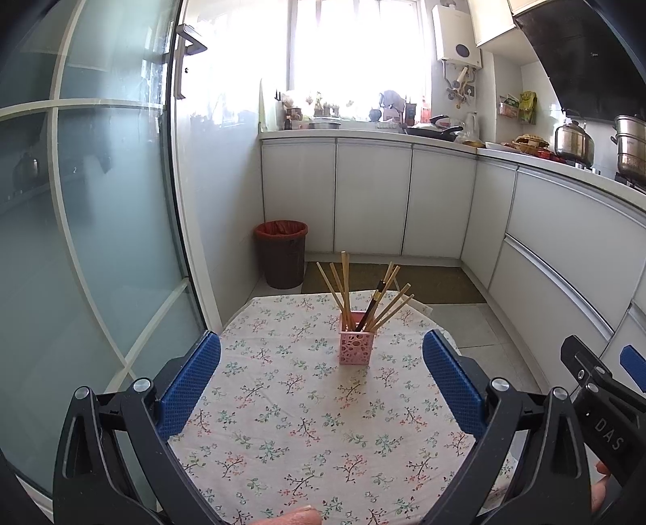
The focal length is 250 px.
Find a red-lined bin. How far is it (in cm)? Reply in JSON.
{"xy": [282, 253], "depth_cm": 116.0}
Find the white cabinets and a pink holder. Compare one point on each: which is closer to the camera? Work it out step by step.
White cabinets: at (372, 198), depth ~ 128.6 cm
Pink holder: at (355, 346), depth ~ 49.7 cm
Depths: 49.7 < 128.6
Closer: pink holder
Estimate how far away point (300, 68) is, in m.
1.474
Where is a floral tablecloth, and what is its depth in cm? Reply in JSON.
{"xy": [283, 424], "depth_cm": 38.3}
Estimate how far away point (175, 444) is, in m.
0.302
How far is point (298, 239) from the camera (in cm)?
115.6
